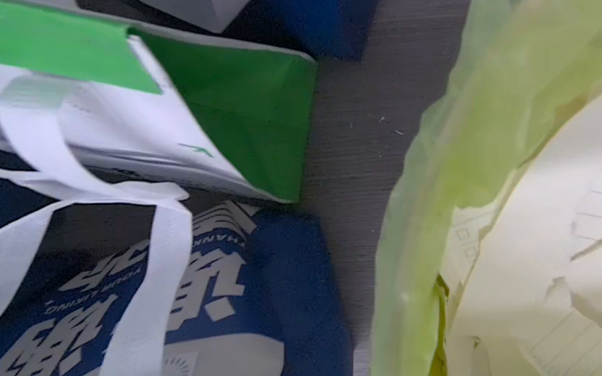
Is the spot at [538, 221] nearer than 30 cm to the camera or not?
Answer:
Yes.
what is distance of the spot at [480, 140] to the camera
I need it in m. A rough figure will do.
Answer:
The camera is 0.11 m from the spot at [480, 140].
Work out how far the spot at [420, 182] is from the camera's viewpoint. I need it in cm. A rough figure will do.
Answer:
I'd estimate 11 cm.
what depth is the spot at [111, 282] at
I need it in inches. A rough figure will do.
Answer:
It's about 14 in away.
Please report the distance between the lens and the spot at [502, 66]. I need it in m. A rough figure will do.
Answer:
Somewhere near 0.11 m.
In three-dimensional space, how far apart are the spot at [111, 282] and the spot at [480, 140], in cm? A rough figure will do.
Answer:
roughly 29 cm
